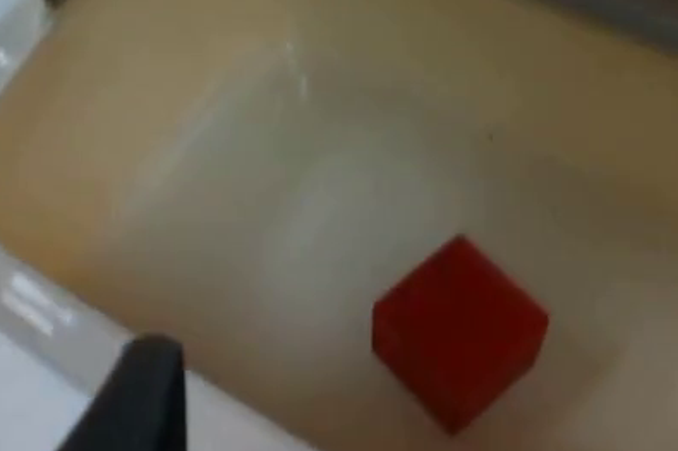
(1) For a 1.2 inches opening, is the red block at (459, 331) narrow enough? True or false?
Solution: false
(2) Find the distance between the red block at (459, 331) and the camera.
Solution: That's 40.9 centimetres.
